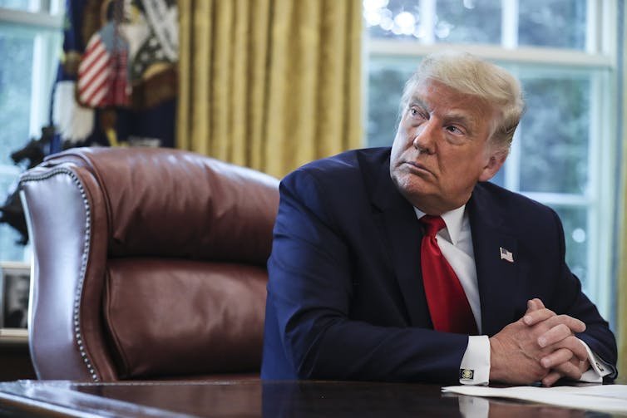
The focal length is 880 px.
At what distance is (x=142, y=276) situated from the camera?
217 centimetres

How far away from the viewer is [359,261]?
5.78 ft

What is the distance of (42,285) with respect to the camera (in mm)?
2059

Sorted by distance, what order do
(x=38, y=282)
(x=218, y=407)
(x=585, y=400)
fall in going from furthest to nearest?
(x=38, y=282), (x=585, y=400), (x=218, y=407)

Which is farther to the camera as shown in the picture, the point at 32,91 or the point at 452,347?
the point at 32,91

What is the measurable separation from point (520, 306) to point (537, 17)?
9.86 feet

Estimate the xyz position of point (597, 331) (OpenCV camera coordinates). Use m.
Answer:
(0.62, 0.27, 1.91)

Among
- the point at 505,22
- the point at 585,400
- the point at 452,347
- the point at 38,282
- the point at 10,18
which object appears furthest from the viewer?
the point at 505,22

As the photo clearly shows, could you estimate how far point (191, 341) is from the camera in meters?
2.20

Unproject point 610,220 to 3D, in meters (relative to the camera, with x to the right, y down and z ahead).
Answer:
(1.46, 0.06, 4.29)

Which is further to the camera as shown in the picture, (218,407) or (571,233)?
(571,233)

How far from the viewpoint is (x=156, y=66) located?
3.57m

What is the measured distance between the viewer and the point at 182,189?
2320mm

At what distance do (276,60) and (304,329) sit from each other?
7.66 ft

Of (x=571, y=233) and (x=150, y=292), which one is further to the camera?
(x=571, y=233)

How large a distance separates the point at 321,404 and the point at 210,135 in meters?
2.82

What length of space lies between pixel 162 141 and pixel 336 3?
0.98m

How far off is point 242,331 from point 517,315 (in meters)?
0.77

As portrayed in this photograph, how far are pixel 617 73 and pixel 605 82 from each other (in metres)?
0.14

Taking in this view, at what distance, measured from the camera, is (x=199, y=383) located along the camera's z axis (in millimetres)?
1173

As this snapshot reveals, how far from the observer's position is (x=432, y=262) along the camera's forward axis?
5.99 feet

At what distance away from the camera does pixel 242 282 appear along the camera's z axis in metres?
2.40

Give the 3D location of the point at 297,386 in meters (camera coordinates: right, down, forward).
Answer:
(-0.02, 0.25, 1.21)
